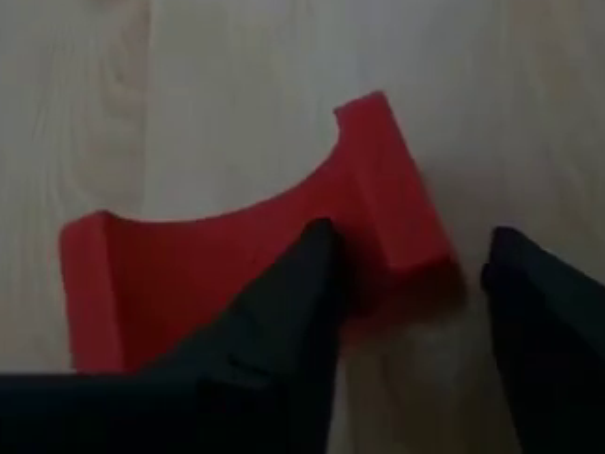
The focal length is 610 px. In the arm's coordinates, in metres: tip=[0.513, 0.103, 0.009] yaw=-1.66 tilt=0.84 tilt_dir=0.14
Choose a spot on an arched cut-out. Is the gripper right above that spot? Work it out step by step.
Arched cut-out: pixel (245, 255)
Going straight down, the gripper lands at: (408, 255)
Error right in the image ~ -0.028 m
Error up in the image ~ -0.001 m
Image right, in the arm's axes = (cos(yaw), sin(yaw)) = (cos(-1.66), sin(-1.66)) = (-0.089, -0.996)
Image up, in the arm's axes = (-sin(yaw), cos(yaw)) = (0.996, -0.089)
Move = error right * image right + error up * image up = -0.028 * (-0.089, -0.996) + (-0.001) * (0.996, -0.089) = (0.001, 0.028) m
Goal = tip + move = (0.513, 0.103) + (0.001, 0.028) = (0.514, 0.131) m
Distance to move = sqrt(0.001**2 + 0.028**2) = 0.028 m
Lined up (within 0.02 m)? 0.028 >= 0.02, so no
